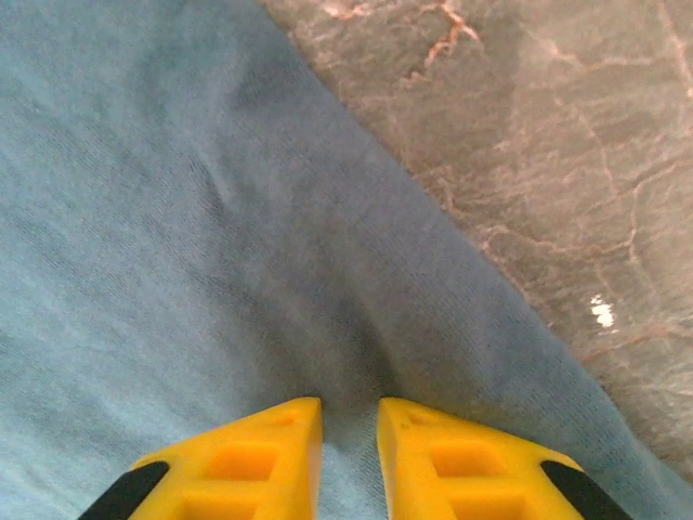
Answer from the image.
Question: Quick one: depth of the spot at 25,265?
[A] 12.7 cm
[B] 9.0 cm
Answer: B

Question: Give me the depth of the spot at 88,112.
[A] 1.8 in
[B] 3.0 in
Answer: B

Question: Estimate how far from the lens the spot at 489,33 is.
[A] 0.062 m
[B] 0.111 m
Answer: A

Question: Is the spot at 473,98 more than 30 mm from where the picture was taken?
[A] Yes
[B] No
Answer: A

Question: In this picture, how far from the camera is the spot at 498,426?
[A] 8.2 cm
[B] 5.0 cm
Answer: A

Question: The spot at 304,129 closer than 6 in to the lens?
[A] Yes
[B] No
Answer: A

